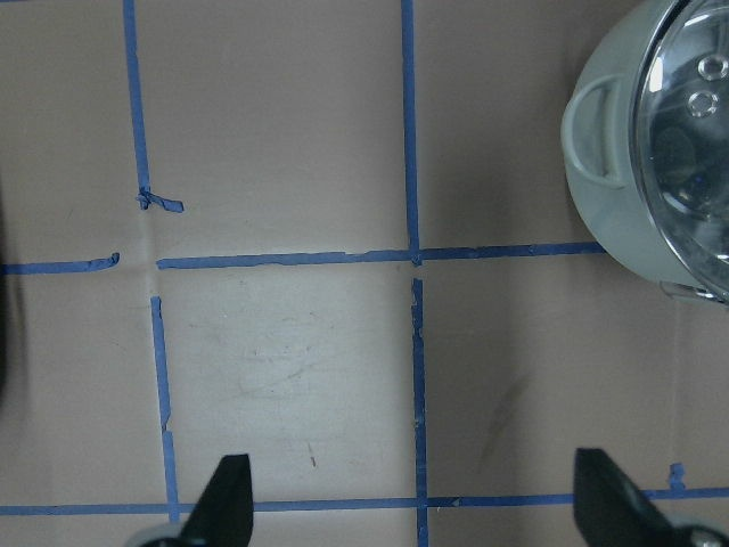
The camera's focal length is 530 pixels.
(1) How far is pixel [190, 180] from where the picture was taken, in inches? Just the number.
Solution: 18.5
(2) Give me the range from the camera to pixel [107, 415]. (in inches) Just the number.
Solution: 19.6
(3) Distance between pixel [318, 383] and pixel [260, 162] please
(in inches) Just the number.
Solution: 8.2
(4) Find the distance between pixel [179, 40] and the camera. (in inches) Just the number.
Solution: 17.8
